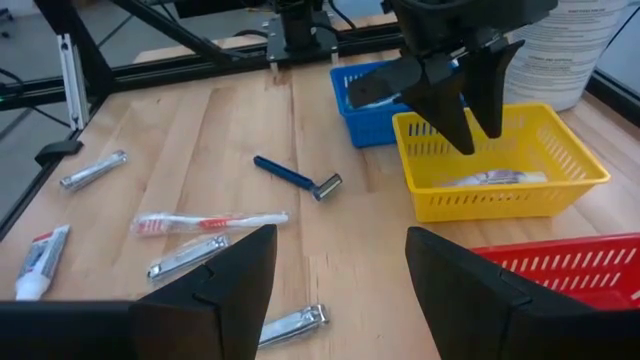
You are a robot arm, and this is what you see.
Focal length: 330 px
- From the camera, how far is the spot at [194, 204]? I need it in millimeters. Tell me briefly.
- The distance between the lens and the spot at [194, 204] is 359 millimeters.
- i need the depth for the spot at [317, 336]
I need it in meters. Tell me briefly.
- The spot at [317, 336] appears at a camera distance of 0.244 meters.
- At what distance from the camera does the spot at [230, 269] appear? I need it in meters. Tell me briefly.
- The depth of the spot at [230, 269] is 0.073 meters.
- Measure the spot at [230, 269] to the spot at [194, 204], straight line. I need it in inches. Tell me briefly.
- The estimated distance from the spot at [194, 204] to the spot at [230, 269] is 12.2 inches.
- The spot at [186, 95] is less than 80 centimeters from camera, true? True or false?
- True.
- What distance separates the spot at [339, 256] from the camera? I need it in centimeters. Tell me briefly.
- Seen from the camera, the spot at [339, 256] lies at a depth of 29.1 centimeters.
